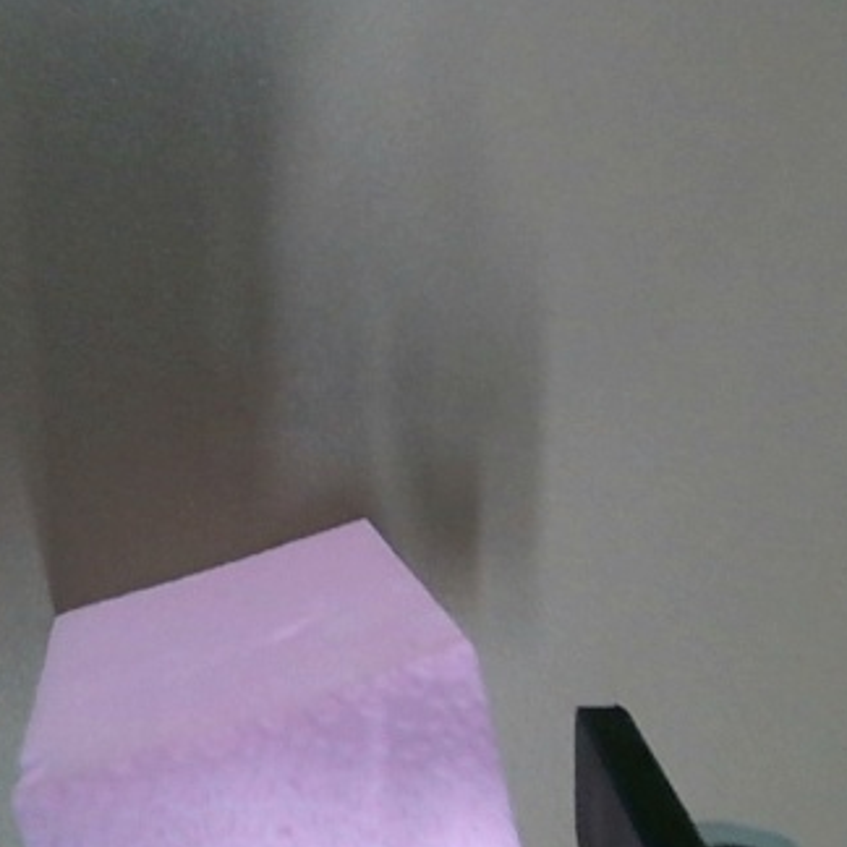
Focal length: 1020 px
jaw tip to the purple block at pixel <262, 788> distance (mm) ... 39
